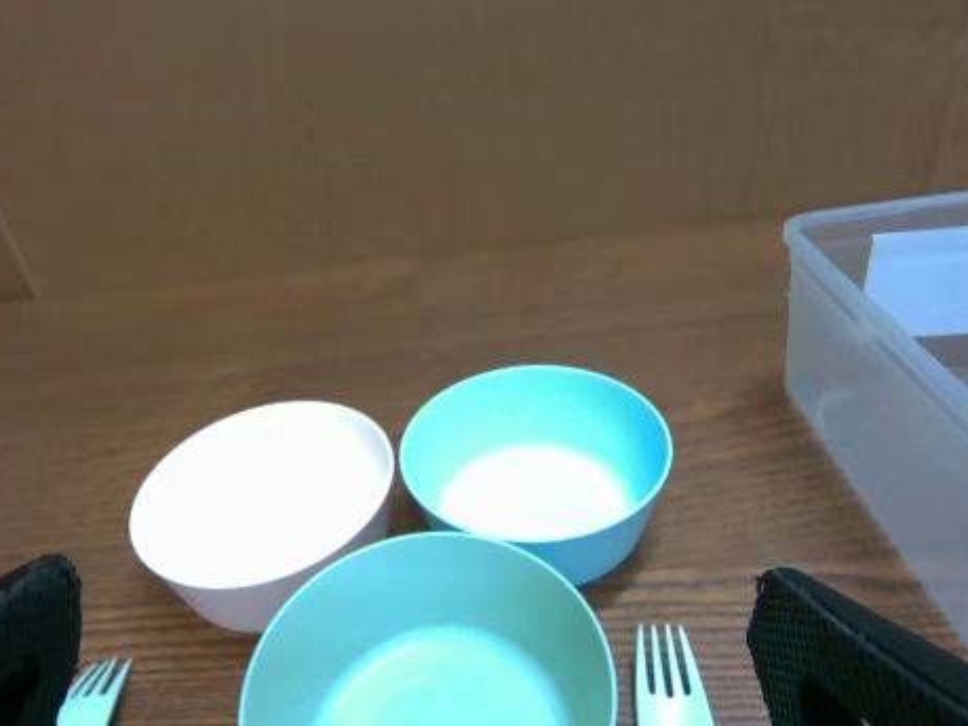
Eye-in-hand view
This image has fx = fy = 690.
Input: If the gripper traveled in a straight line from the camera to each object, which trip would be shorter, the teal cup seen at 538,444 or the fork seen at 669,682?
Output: The fork.
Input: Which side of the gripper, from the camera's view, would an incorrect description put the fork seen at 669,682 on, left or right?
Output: Left.
